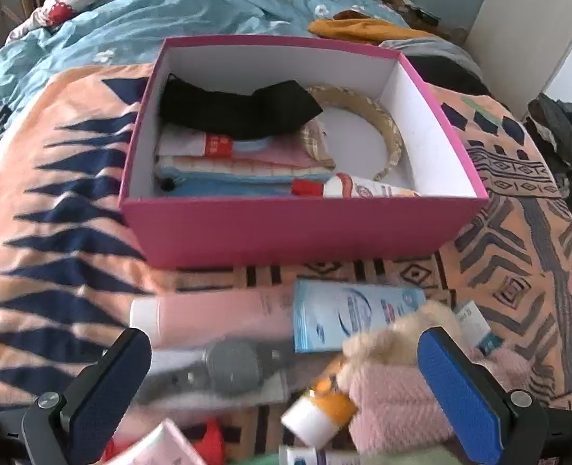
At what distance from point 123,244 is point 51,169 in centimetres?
16.9

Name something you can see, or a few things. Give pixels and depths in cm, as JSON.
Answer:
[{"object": "pink box", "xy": [309, 231], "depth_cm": 25.4}]

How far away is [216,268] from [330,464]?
196mm

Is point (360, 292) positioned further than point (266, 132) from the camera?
No

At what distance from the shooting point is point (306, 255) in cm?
29.1

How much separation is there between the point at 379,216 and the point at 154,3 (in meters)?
0.939

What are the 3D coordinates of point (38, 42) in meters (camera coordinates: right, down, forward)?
(-0.845, -0.656, 0.723)

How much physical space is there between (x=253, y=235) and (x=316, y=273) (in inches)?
3.39

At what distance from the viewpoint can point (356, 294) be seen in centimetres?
26.8

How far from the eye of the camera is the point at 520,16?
127.3 cm

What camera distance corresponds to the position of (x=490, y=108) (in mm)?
547

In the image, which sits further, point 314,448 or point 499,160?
point 499,160

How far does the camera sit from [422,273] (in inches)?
12.60

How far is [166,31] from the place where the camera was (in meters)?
0.643

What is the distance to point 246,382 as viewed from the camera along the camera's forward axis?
217 mm

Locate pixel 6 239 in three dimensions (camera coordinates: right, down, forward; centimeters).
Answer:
(-31.7, 0.6, 26.8)

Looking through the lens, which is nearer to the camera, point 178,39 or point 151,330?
point 151,330

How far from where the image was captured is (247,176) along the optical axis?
32.8 cm
